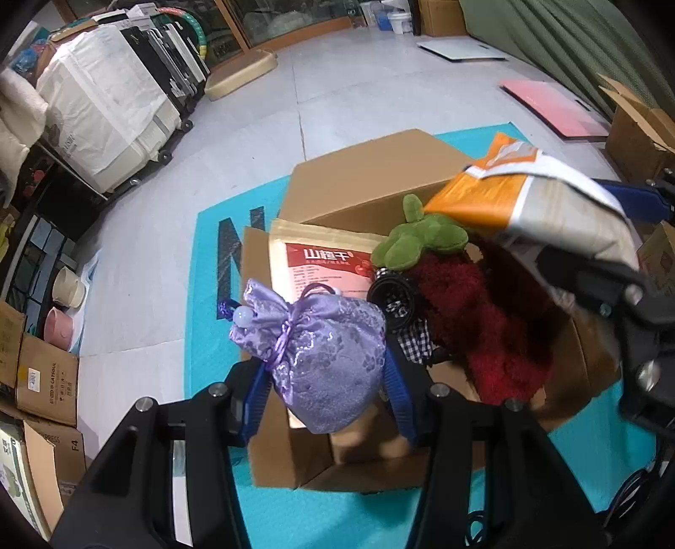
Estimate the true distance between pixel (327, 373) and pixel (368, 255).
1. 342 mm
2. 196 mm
2
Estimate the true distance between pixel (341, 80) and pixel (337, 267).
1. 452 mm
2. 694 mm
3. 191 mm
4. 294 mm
2
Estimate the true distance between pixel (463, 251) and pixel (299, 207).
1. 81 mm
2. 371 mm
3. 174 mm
3
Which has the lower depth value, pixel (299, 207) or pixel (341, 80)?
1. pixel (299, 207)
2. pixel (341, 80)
1
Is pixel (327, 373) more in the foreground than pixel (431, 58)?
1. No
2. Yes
2
